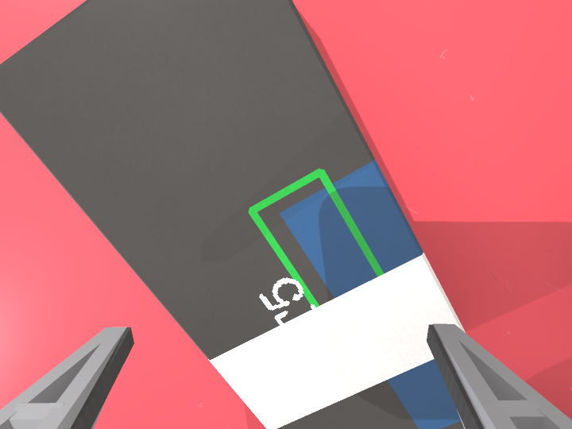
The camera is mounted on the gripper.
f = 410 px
The box at x=241, y=202 is how far from the point at x=256, y=99? Answer in inches. Round it.
about 1 inch
How far is the point at x=182, y=179 from me, looking through this camera? Answer in inches. Round it.
about 3 inches
How distant is the point at x=182, y=179 from the point at x=412, y=403? Answer in inches. Round it.
about 3 inches
Out of the box at x=241, y=202 and the point at x=482, y=72, which is closer in?
the box at x=241, y=202
Depth estimate for the point at x=320, y=323, please. Answer in inches. Round it.
about 4 inches
